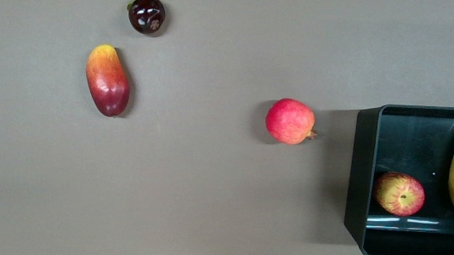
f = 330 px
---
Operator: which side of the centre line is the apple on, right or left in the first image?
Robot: right
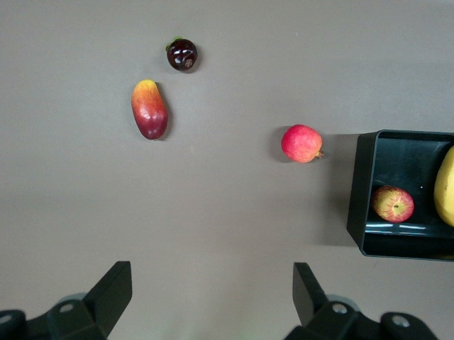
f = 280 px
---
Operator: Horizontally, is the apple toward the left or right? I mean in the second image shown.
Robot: right
